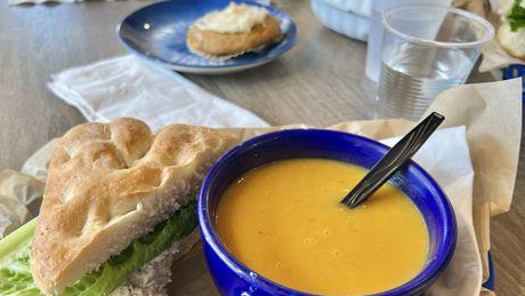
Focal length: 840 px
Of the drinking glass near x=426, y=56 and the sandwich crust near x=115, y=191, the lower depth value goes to the sandwich crust.
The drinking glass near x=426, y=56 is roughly 7.4cm across.
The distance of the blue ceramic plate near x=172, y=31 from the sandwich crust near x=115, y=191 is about 32.2cm.
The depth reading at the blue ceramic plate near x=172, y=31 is 72.8cm.
